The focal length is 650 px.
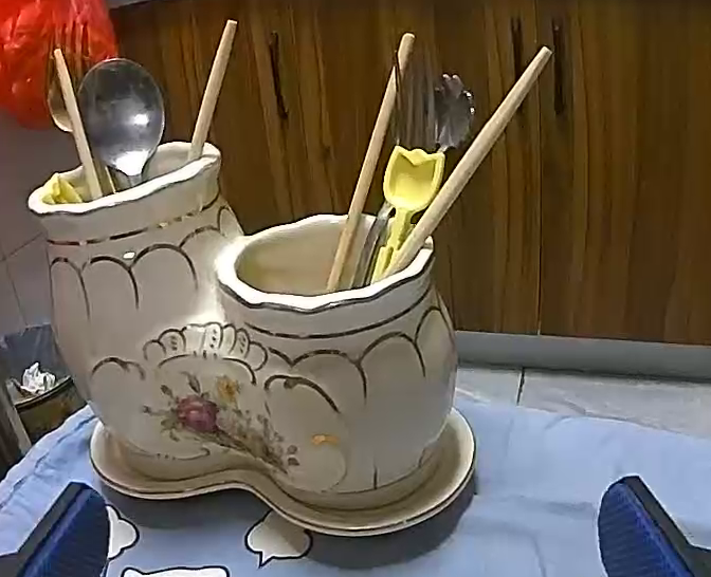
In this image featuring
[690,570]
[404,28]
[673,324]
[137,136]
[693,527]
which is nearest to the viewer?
[690,570]

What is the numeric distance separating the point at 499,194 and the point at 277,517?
866mm

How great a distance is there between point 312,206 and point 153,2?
0.482 metres

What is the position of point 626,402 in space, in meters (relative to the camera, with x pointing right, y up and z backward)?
(0.490, -0.201, -1.091)

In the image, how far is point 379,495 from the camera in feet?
0.814

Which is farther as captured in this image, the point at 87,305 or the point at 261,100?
the point at 261,100

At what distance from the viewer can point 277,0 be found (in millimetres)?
1006

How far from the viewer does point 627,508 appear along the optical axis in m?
0.094

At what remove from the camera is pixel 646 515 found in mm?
88

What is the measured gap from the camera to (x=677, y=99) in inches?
35.02

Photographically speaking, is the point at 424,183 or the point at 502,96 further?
the point at 502,96

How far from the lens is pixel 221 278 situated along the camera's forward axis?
234 mm

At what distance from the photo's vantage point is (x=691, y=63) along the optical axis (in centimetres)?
85.6

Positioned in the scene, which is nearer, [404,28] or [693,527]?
[693,527]

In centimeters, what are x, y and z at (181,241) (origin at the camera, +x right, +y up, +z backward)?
(-6.5, 1.8, -23.8)

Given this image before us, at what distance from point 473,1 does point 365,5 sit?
17.2 cm

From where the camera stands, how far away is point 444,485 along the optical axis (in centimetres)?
25.8

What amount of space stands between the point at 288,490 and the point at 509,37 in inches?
33.90

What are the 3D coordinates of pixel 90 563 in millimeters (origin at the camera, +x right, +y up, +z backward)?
(-44, -45, -94)

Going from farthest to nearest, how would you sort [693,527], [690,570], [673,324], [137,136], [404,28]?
[673,324] > [404,28] > [137,136] > [693,527] > [690,570]

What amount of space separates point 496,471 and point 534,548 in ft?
0.154

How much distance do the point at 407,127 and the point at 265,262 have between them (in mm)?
81

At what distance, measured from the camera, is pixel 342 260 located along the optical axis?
0.870ft
